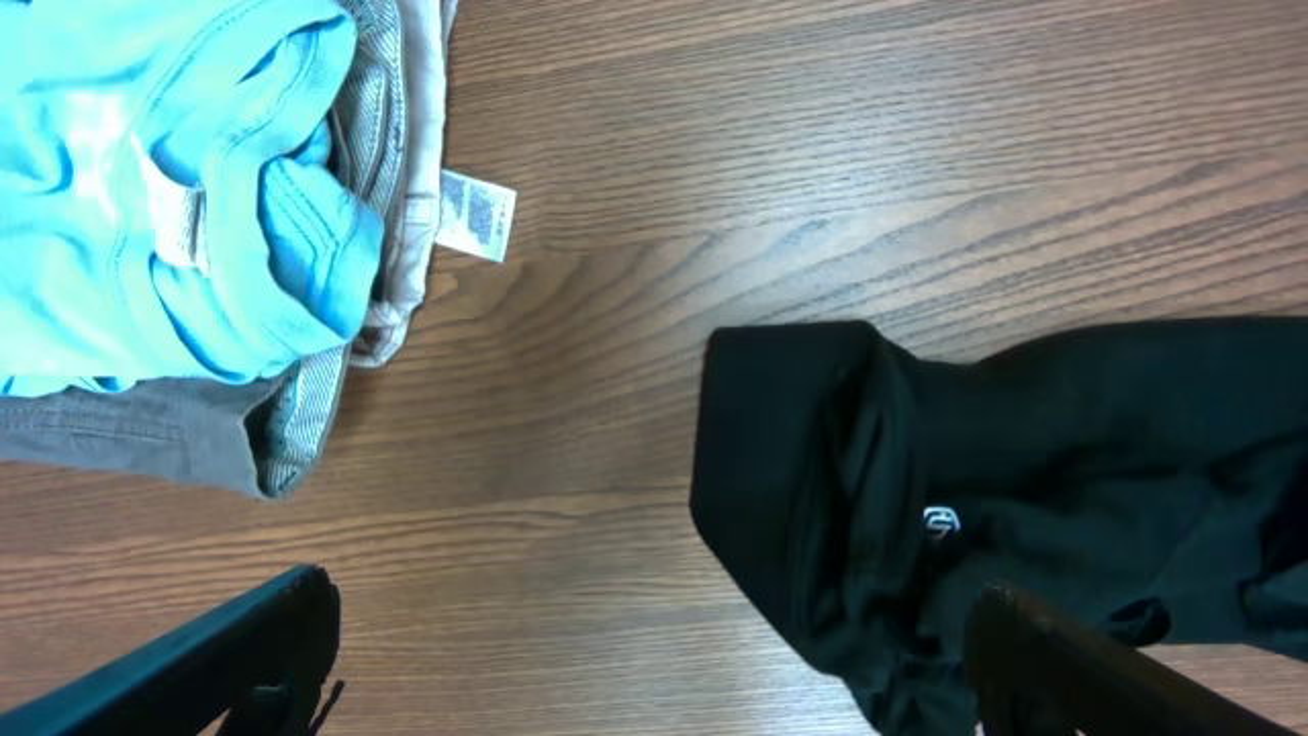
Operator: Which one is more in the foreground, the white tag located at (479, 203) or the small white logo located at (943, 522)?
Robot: the small white logo
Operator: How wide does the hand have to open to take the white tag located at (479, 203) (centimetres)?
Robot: 3.4 centimeters
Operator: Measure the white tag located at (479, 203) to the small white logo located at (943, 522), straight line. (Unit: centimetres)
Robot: 25.7 centimeters
